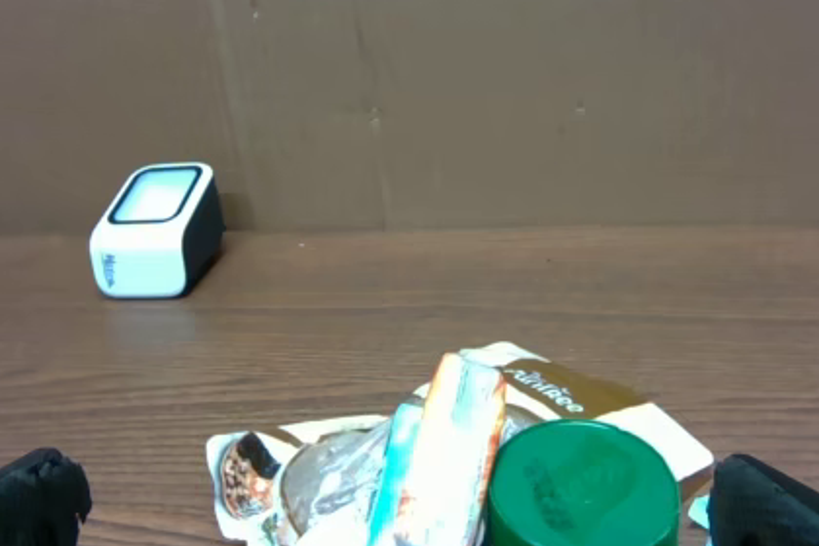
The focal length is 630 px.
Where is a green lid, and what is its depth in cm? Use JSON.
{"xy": [584, 506], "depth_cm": 21.0}
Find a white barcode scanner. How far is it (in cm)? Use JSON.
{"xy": [155, 238], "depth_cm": 54.5}
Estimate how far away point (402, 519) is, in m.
0.212
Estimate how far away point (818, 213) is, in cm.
55.9
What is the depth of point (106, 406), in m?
0.427
